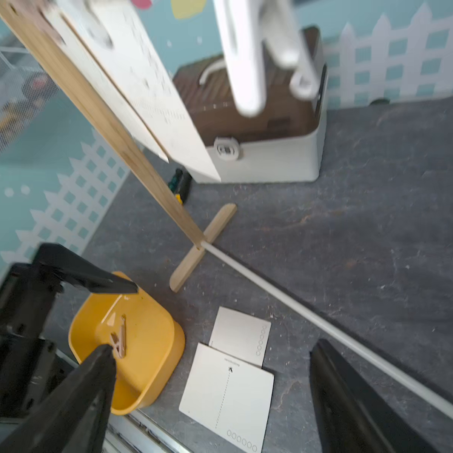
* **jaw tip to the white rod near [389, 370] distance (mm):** 349
